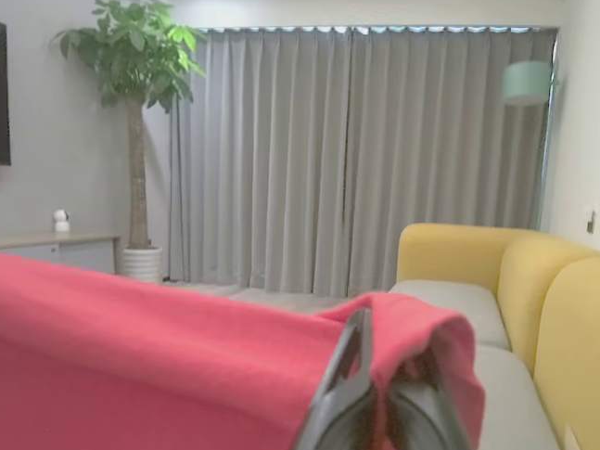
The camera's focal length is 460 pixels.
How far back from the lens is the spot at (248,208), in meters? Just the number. 3.975
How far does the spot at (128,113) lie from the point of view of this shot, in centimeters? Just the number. 343.8
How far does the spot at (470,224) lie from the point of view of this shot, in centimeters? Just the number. 340.0
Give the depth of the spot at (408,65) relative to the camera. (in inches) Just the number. 138.5
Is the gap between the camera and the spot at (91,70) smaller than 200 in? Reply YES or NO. YES
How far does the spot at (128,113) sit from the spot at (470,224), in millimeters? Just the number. 2551
